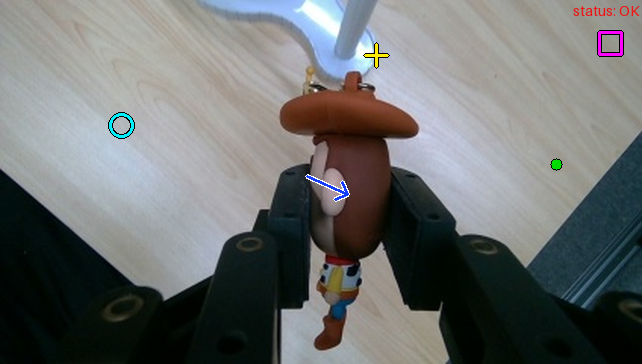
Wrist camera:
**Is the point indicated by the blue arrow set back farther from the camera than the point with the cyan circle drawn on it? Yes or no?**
no

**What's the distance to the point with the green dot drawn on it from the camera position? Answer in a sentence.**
The depth of the point with the green dot drawn on it is 34.0 cm.

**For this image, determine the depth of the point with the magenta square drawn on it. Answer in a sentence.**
The point with the magenta square drawn on it is at a depth of 34.5 cm.

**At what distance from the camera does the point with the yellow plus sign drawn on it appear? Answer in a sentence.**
Measured from the camera, the point with the yellow plus sign drawn on it is 32.2 cm away.

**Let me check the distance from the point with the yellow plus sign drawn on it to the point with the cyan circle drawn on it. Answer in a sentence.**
The actual distance between the point with the yellow plus sign drawn on it and the point with the cyan circle drawn on it is close to 24.9 cm.

